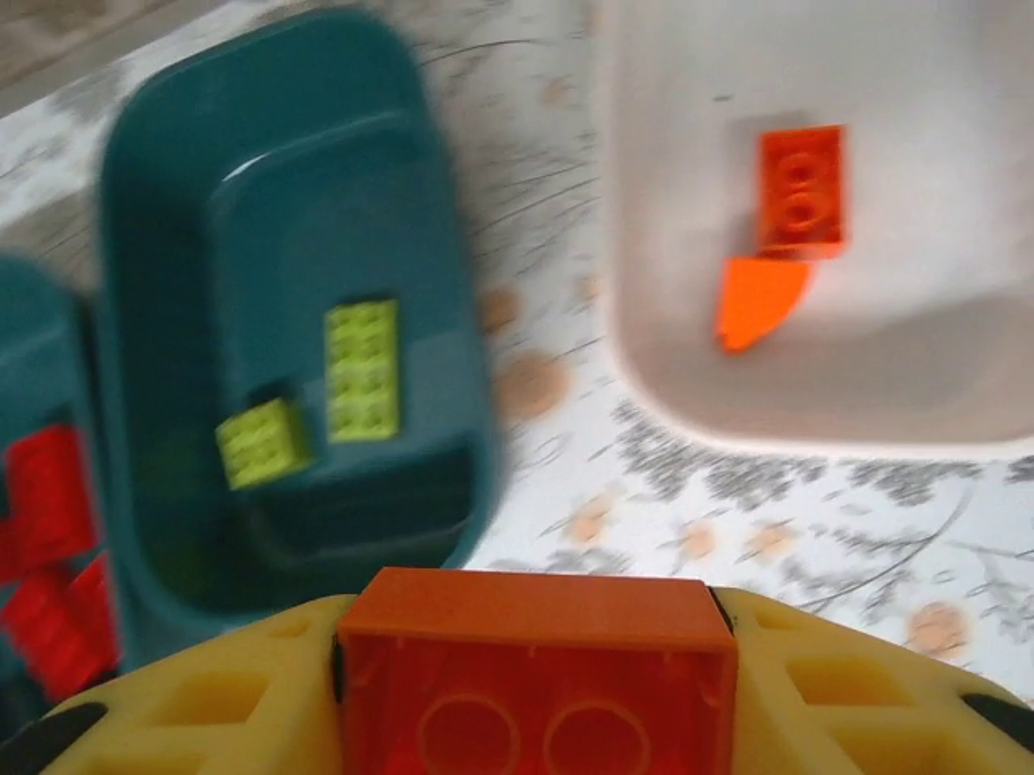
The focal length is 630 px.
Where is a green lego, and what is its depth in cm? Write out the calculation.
Position in the image: (361, 330)
Endpoints: (360, 305), (364, 440)
Apparent span = sqrt((364 - 360)**2 + (440 - 305)**2) = 135 px
True span ~ 6.4 cm
Depth = focal length * true span / apparent span = 630 * 6.4 / 135 = 29.9 cm
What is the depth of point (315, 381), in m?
0.31
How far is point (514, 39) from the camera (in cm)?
30.8
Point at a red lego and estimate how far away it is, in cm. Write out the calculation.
Position in the image: (52, 515)
Endpoints: (38, 433), (57, 561)
Apparent span = sqrt((57 - 38)**2 + (561 - 433)**2) = 129 px
True span ~ 6.7 cm
Depth = focal length * true span / apparent span = 630 * 6.7 / 129 = 32.7 cm
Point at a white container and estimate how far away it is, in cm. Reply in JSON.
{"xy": [902, 356], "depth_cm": 24.7}
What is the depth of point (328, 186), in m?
0.32
